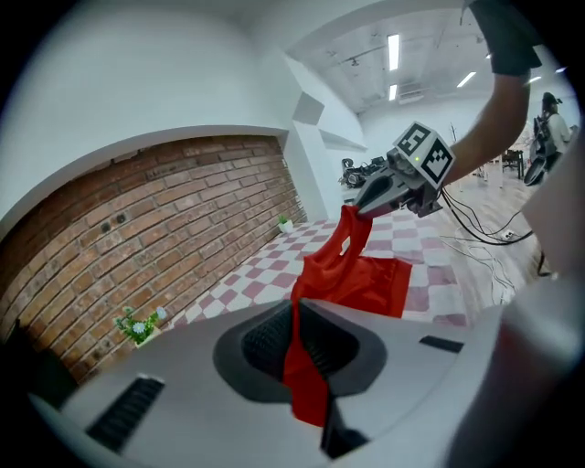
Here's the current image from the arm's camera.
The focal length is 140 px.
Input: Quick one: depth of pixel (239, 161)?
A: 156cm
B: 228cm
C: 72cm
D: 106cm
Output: C
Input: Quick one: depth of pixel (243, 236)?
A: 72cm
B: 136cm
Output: A
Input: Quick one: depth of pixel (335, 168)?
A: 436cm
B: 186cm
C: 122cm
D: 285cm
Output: B
